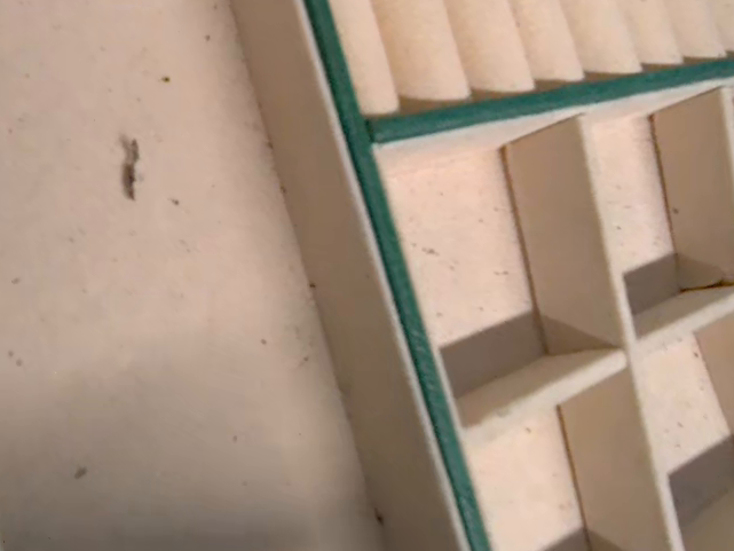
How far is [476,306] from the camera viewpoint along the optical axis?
5.80 inches

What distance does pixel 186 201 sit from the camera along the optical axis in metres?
0.110

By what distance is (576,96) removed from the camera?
0.494 feet

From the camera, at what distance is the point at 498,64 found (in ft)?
0.465

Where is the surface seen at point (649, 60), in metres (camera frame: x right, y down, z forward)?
(0.057, -0.042, 0.174)

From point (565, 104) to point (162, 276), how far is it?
0.081 metres

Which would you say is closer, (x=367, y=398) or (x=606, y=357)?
(x=367, y=398)

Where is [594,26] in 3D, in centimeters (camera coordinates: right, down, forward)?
(4.3, -4.6, 16.3)

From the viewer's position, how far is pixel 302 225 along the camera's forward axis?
0.394 ft

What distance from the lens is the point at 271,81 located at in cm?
11.8

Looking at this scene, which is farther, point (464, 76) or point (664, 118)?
point (664, 118)

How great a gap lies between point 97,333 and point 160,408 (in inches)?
0.52

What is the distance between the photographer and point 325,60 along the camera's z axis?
4.48 inches

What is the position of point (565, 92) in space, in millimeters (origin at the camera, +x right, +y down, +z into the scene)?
(35, -31, 149)

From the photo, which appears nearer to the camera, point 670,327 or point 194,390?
point 194,390

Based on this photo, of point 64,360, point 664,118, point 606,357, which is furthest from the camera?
point 664,118

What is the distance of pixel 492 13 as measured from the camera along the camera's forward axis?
0.143m

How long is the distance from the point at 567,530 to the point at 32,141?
0.118 m

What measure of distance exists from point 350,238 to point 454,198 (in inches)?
1.48

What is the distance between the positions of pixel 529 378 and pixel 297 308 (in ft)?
0.159

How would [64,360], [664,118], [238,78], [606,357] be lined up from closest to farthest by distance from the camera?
[64,360]
[238,78]
[606,357]
[664,118]

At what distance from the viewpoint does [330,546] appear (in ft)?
0.389
